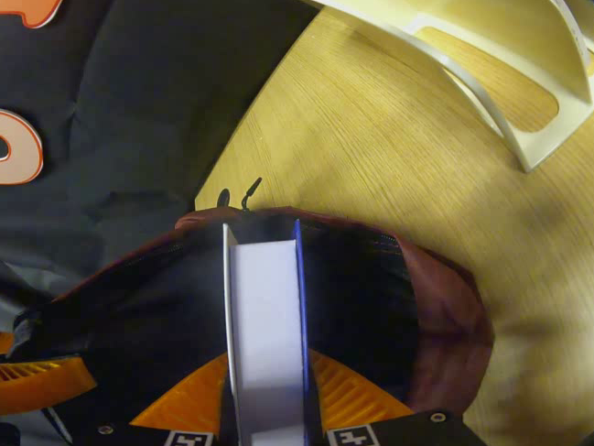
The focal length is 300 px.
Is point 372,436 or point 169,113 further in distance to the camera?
point 169,113

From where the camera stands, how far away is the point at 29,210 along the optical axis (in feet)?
1.510

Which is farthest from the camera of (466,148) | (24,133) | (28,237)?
(28,237)

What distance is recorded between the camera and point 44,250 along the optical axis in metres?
0.529

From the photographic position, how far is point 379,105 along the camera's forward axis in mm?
291

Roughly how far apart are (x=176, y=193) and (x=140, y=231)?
5.35 inches

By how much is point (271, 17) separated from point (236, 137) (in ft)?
0.886

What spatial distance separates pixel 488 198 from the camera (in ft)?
0.656

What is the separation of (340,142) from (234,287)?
0.261 meters

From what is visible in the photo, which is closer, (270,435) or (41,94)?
(270,435)

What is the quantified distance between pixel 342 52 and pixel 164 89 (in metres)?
0.273

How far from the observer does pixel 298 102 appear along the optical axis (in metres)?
0.401

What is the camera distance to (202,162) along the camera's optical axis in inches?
22.81

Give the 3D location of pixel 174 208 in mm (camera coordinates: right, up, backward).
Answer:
(-295, 42, -668)

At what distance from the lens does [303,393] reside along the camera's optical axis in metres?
0.108

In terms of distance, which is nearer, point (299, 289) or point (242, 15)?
point (299, 289)

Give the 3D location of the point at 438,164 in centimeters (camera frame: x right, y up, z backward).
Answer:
(12.9, 5.9, -23.8)

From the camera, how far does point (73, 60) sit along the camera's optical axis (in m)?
0.253

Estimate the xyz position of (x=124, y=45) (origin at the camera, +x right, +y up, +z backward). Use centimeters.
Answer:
(-22.2, 28.2, -27.8)

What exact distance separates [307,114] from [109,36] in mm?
309

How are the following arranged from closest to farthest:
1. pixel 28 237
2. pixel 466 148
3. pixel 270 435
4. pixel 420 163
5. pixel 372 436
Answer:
pixel 372 436 → pixel 270 435 → pixel 466 148 → pixel 420 163 → pixel 28 237

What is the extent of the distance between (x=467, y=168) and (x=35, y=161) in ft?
2.110

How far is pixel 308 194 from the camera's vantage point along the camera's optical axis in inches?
14.41
